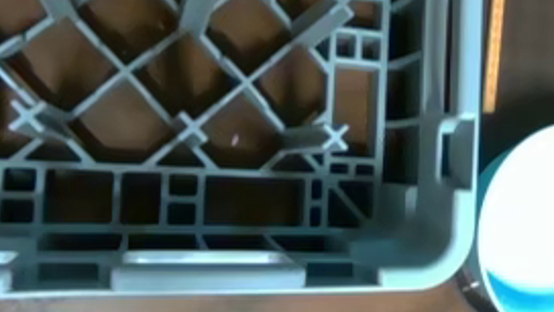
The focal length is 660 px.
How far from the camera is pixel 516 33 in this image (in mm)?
371

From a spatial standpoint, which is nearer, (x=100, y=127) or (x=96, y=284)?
(x=96, y=284)

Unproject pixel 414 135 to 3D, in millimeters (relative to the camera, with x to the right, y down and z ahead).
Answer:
(66, -10, 315)

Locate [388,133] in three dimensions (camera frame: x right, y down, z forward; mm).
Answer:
(58, -12, 343)

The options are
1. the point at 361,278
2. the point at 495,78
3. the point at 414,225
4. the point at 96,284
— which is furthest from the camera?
the point at 495,78

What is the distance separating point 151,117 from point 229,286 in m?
0.12

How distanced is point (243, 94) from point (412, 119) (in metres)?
0.08

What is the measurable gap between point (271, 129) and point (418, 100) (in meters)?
0.07

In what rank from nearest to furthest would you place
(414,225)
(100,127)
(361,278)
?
1. (361,278)
2. (414,225)
3. (100,127)

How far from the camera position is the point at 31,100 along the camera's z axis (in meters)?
0.31

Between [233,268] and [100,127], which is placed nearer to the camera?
[233,268]

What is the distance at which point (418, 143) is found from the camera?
0.31 meters

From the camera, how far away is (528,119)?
37.1 centimetres

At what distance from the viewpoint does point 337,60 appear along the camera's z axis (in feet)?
1.11

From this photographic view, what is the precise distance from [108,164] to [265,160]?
2.77 inches

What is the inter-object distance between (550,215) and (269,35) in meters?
0.19

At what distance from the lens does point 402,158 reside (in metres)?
0.33

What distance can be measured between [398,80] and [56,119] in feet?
0.53

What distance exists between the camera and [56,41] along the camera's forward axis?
0.33 meters

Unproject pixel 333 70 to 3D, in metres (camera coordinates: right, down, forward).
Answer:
(0.029, -0.044, 0.339)

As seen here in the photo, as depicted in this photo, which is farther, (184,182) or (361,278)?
(184,182)

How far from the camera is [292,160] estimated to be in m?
0.34

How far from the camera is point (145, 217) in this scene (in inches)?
12.76
